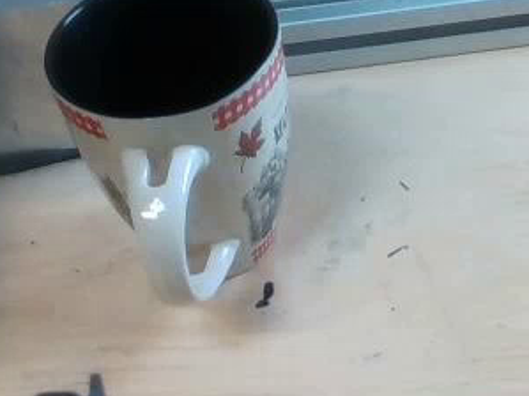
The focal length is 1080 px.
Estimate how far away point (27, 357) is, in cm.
41.7
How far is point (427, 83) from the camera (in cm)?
50.7
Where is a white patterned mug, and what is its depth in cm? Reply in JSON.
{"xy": [176, 119], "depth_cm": 34.9}
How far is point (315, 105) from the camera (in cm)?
50.4
